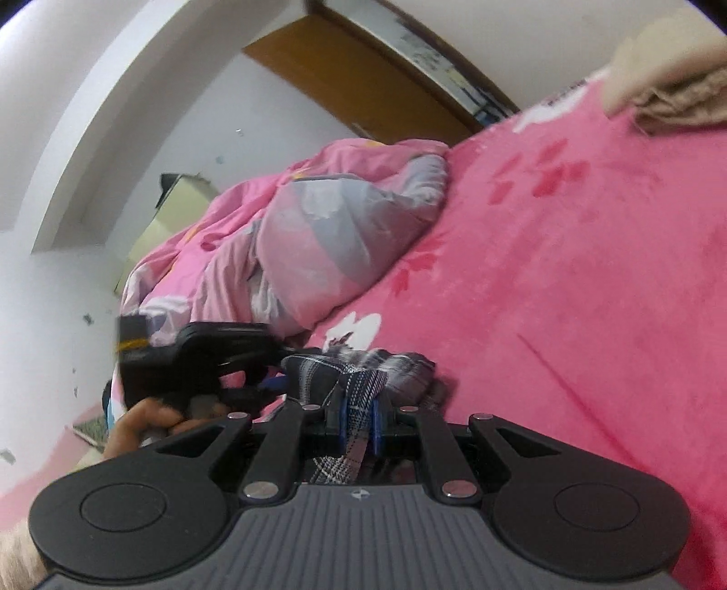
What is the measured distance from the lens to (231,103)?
2054 millimetres

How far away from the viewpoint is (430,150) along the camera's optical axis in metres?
0.77

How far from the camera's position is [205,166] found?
2212mm

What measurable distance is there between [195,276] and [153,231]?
1592mm

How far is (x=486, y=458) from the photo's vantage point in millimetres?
72

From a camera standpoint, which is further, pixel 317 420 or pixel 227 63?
pixel 227 63

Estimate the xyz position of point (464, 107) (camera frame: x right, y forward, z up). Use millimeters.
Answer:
(773, 2158, 1548)

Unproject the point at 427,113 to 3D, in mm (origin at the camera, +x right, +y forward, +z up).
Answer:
(462, 2087, 1407)

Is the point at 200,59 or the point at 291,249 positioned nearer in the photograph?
the point at 291,249

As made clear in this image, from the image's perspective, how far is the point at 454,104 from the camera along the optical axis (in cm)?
213.2

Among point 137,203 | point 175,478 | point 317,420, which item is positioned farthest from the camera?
point 137,203

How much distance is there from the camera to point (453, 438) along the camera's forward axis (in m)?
0.08

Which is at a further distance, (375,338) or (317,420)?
(375,338)

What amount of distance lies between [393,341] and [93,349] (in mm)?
2097

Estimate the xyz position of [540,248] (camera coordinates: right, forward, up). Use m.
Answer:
(0.115, 0.196, 0.041)

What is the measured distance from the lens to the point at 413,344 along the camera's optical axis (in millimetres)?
267

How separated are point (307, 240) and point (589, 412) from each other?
19.91 inches

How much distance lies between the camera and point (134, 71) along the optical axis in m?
1.42

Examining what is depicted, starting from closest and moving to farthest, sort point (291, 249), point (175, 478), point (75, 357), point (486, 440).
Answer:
point (175, 478), point (486, 440), point (291, 249), point (75, 357)

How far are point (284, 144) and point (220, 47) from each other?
106.5cm

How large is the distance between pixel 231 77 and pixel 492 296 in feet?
8.86

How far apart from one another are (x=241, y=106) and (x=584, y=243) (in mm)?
2626

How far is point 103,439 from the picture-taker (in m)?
1.08
